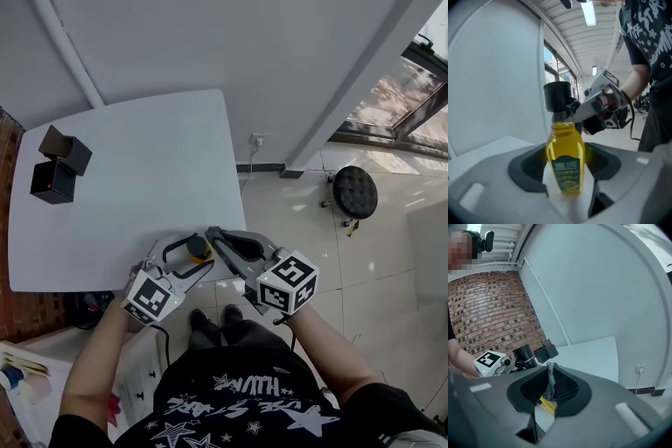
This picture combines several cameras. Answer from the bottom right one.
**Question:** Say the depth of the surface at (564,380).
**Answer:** 73 millimeters.

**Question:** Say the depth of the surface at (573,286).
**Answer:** 477 millimeters.

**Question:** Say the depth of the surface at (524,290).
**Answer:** 894 millimeters.

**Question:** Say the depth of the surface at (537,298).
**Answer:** 808 millimeters.

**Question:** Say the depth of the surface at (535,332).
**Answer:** 904 millimeters.

